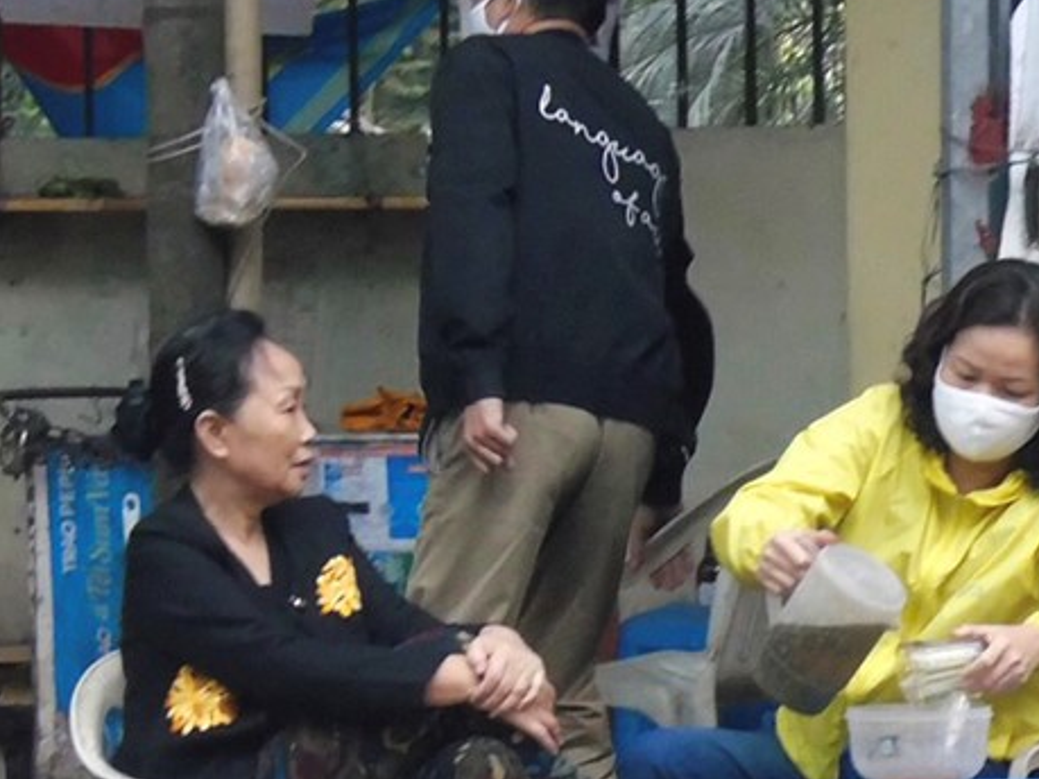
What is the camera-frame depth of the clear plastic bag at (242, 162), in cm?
1389.8
